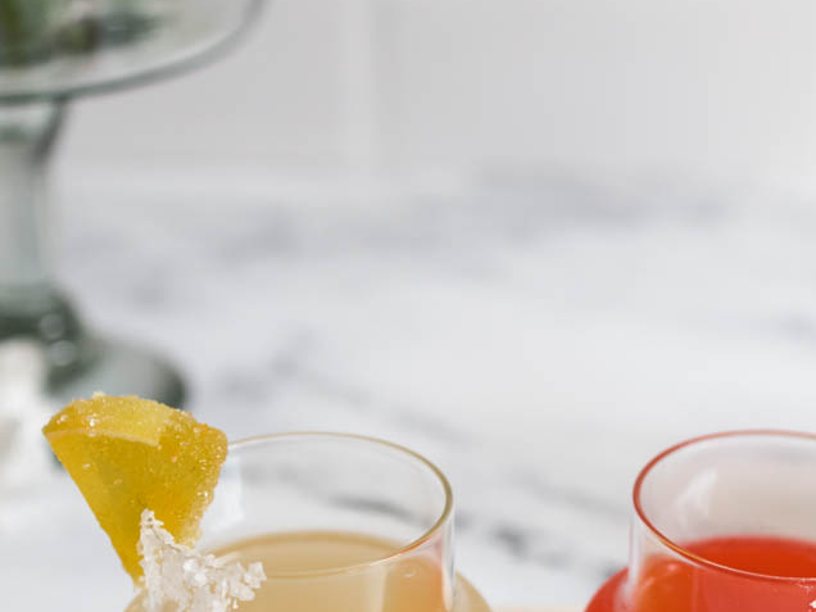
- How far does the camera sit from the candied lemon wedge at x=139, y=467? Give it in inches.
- The candied lemon wedge at x=139, y=467 sits about 23 inches away.
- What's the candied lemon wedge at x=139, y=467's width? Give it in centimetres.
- My estimate is 3 centimetres.
